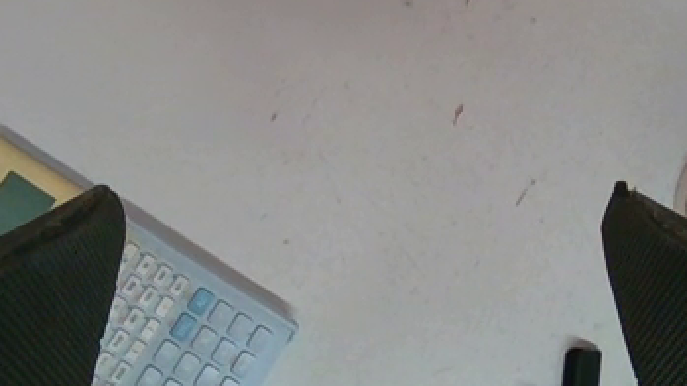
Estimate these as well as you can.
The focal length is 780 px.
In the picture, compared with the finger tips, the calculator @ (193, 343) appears lower.
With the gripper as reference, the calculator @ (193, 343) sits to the left.
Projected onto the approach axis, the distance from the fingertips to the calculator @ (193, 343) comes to 5.9 cm.
